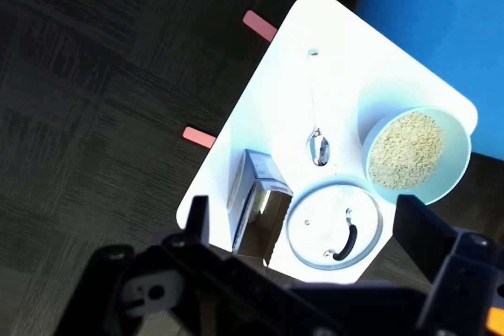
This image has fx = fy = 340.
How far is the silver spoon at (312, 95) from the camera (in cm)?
51.2
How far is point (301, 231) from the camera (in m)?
0.584
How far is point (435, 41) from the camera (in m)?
0.659
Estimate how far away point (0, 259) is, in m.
1.242
